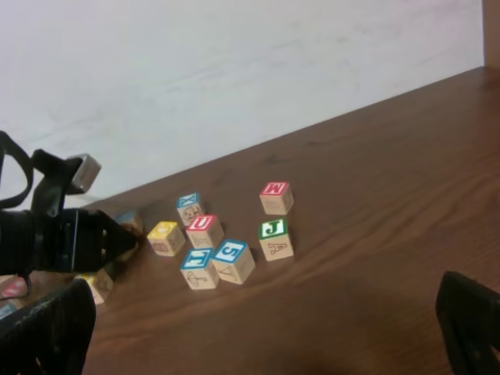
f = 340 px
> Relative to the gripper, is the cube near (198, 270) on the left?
yes
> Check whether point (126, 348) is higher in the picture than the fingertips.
no
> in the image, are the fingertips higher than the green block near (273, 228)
no
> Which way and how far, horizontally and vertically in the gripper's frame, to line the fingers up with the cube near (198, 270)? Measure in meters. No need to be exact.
left 0.06m, down 0.14m
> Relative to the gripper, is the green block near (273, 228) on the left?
no
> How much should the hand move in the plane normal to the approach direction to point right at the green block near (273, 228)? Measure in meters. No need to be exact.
right 0.01m, down 0.12m
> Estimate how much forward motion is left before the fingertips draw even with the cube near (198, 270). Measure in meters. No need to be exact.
0.20m
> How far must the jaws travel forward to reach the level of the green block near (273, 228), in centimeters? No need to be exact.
23cm
